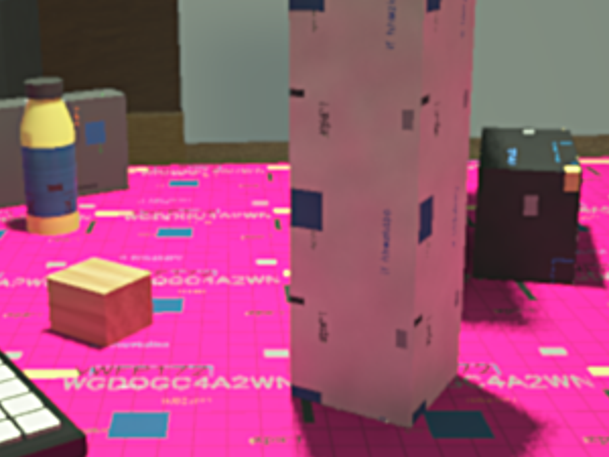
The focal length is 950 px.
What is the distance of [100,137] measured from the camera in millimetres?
856

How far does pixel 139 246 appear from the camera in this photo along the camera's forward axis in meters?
0.728

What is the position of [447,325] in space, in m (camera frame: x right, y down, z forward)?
(0.072, 0.050, 0.503)

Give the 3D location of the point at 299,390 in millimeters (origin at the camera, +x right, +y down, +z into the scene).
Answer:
(-3, 84, 497)

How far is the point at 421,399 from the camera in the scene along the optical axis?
481mm

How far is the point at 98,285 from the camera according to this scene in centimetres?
55.3

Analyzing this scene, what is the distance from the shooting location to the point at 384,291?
45.8cm

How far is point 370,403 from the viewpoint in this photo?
1.570 ft

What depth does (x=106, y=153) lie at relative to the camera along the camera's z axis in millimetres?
863

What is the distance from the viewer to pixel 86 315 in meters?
0.555

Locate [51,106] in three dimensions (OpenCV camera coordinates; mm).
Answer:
(-199, -96, 729)

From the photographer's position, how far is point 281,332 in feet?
1.899
